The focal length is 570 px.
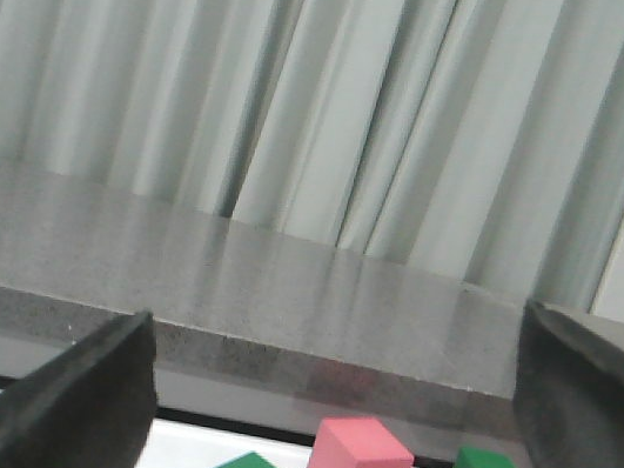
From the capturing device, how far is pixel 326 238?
1204 millimetres

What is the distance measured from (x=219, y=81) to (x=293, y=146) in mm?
195

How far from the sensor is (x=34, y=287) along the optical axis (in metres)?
0.533

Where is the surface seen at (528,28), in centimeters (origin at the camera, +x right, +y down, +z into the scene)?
(45.4, -43.0, 118.6)

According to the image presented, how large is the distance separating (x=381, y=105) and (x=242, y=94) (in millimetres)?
286

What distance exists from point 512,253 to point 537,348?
1.267 metres

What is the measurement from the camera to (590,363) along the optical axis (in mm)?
84

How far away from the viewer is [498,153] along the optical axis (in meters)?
1.209

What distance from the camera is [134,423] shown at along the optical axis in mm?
96

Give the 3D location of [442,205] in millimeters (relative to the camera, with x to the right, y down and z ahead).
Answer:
(289, -64, 1262)

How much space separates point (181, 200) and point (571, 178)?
83.4 cm

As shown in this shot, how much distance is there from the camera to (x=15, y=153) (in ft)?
3.828

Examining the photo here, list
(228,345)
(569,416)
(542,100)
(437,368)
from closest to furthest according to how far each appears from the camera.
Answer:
(569,416)
(228,345)
(437,368)
(542,100)

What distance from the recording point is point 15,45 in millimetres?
1103

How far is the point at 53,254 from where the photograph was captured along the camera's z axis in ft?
2.111

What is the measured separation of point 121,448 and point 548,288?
52.48 inches

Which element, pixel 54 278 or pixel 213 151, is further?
pixel 213 151

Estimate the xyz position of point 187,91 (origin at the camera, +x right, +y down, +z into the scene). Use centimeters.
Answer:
(-24.5, -28.2, 114.3)

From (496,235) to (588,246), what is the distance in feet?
0.678

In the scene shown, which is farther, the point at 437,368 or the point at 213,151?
the point at 213,151

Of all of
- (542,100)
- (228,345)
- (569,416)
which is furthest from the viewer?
(542,100)

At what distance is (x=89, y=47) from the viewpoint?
3.604 feet
